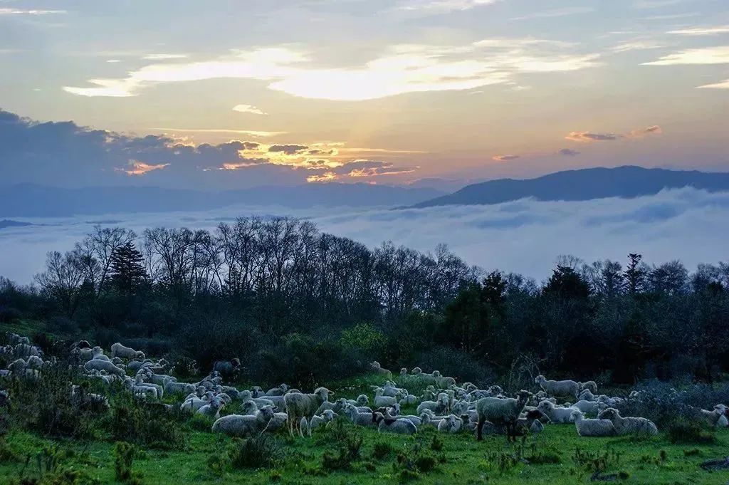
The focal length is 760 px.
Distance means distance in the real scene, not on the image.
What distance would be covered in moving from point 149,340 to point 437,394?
26.0 metres

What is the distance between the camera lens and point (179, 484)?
13352mm

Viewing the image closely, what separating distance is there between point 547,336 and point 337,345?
64.2 feet

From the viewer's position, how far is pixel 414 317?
49250mm

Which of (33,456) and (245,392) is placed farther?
(245,392)

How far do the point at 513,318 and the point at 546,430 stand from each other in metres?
28.8

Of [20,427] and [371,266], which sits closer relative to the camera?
[20,427]

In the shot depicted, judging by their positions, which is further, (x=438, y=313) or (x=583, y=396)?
(x=438, y=313)

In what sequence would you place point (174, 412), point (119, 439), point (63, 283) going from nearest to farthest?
point (119, 439)
point (174, 412)
point (63, 283)

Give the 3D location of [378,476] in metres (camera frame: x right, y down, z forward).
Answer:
(0.27, 4.48, 14.51)

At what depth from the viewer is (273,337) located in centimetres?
4112

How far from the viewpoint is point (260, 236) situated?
7738 cm

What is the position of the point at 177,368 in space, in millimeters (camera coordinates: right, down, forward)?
(-8622, 5813, 34906)

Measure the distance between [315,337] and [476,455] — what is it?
917 inches

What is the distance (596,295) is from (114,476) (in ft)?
173

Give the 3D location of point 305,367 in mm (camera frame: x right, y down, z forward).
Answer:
(-2523, 5382, 32500)

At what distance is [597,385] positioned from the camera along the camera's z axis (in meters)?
40.9

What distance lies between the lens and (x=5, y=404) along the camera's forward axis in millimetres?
17781

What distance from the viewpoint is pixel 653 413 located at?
22188mm

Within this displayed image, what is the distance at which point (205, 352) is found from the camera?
118ft

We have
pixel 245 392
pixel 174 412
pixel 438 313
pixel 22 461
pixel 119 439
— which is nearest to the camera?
pixel 22 461

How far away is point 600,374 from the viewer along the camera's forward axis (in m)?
45.4

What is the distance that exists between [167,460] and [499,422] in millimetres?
8913
